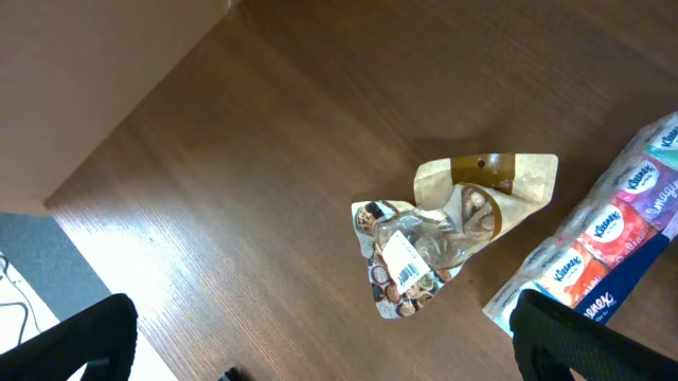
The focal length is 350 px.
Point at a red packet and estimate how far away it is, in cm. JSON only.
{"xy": [618, 232], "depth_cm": 31.1}
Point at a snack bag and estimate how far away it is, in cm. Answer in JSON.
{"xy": [479, 191], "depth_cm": 34.9}
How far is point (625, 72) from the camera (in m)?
0.396
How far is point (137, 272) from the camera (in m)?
0.439
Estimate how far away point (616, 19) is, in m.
0.409
